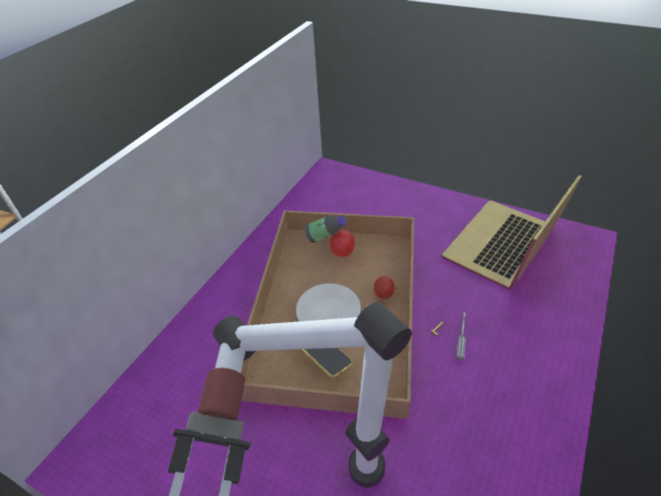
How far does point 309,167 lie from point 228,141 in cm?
51.4

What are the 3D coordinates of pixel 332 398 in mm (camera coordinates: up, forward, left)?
(-327, 1042, -5)

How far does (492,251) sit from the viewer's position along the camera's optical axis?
1399 millimetres

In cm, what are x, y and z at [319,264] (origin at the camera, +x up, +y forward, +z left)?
(-4.8, 141.1, 3.3)

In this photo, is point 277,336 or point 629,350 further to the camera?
point 629,350

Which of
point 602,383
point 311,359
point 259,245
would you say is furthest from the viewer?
point 602,383

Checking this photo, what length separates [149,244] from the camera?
1.132 m

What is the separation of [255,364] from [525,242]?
0.856 m

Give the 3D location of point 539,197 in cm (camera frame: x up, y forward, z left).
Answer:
(27.6, 259.4, -113.3)

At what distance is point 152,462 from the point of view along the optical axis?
3.343 ft

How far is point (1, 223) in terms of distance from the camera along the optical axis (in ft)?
6.580

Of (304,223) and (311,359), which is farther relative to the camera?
(304,223)

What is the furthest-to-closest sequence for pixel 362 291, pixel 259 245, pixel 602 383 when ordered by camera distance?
pixel 602 383 → pixel 259 245 → pixel 362 291

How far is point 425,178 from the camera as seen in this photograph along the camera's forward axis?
9.058 ft

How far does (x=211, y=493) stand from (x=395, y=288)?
655 mm

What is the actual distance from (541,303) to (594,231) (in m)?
0.368

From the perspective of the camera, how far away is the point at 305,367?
1163mm

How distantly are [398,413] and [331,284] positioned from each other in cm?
40.5

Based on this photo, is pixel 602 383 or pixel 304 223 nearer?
pixel 304 223

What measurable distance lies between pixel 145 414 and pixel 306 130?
3.361ft

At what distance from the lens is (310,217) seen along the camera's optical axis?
1479 millimetres

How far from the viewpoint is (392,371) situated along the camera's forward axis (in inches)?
45.03

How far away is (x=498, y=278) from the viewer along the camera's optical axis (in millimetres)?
1326
